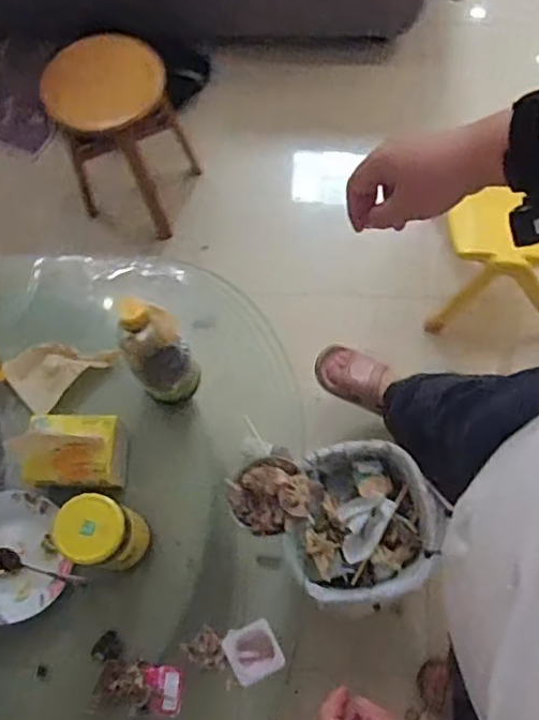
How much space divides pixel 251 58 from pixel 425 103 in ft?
1.637

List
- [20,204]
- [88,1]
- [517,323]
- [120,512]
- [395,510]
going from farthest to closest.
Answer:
1. [20,204]
2. [88,1]
3. [517,323]
4. [395,510]
5. [120,512]

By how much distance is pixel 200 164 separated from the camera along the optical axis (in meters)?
1.554

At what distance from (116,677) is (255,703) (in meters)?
0.358

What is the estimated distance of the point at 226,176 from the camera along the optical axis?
5.185 ft

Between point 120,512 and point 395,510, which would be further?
point 395,510

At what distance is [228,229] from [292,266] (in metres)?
0.187

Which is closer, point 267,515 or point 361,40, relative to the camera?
point 267,515

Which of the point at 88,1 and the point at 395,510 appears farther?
the point at 88,1

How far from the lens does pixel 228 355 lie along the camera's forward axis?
4.451 ft

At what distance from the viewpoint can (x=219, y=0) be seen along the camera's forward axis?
156.4cm

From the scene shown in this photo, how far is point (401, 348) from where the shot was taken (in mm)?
1426

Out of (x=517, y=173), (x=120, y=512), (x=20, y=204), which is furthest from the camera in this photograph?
(x=20, y=204)

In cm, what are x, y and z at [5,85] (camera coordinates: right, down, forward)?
(-64.2, -66.2, 163.4)

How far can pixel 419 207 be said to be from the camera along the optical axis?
493mm

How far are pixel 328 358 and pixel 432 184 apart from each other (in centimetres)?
70.1

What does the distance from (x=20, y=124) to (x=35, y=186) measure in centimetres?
15.7

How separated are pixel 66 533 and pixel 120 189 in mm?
931

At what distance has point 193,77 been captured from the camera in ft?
5.110

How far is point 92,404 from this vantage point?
3.071 ft

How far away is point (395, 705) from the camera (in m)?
1.066

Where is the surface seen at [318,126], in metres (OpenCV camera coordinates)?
(0.137, -0.618, 1.732)

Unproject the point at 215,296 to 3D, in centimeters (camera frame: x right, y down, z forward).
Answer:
(-11.4, -13.3, 136.1)
